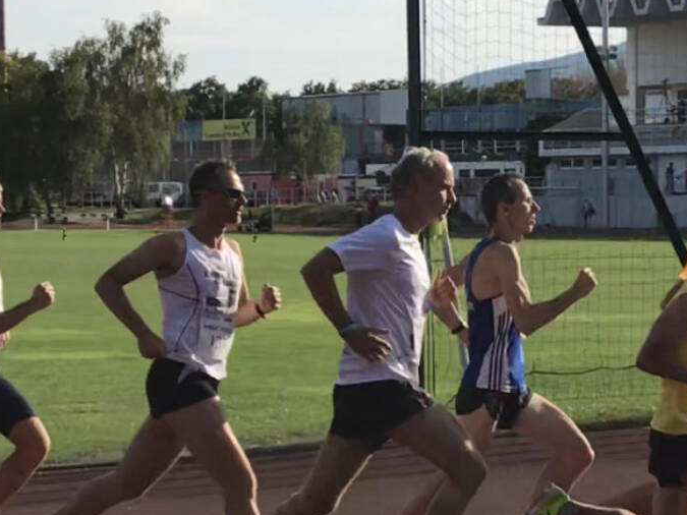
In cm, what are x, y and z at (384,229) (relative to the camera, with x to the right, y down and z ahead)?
(16, -11, 644)

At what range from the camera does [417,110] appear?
1104 centimetres

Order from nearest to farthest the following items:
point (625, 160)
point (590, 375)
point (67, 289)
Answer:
1. point (625, 160)
2. point (590, 375)
3. point (67, 289)

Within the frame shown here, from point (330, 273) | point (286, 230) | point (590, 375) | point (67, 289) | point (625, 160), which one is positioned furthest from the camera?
point (286, 230)

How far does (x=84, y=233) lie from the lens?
7390cm

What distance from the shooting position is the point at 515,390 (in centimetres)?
720

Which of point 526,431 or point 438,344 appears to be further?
point 438,344

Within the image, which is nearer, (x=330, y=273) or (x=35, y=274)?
(x=330, y=273)

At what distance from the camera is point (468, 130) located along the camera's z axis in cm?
1116

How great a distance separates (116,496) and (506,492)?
355 centimetres

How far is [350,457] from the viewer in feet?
21.1

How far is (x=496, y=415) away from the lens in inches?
284

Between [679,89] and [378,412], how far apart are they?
14.6 meters

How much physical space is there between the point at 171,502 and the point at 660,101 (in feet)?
32.0

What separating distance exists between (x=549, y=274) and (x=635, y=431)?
1651 cm

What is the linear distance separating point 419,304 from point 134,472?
55.5 inches

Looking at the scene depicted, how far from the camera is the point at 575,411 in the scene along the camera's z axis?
45.9 ft

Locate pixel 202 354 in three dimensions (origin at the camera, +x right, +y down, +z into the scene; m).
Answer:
(-0.58, 0.40, 6.67)

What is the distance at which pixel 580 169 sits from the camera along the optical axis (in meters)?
16.8

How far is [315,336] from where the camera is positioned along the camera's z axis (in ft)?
73.7

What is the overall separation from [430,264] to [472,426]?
4.81 meters

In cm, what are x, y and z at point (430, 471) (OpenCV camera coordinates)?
(57, 140, 1060)

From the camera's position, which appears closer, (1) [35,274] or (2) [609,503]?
(2) [609,503]
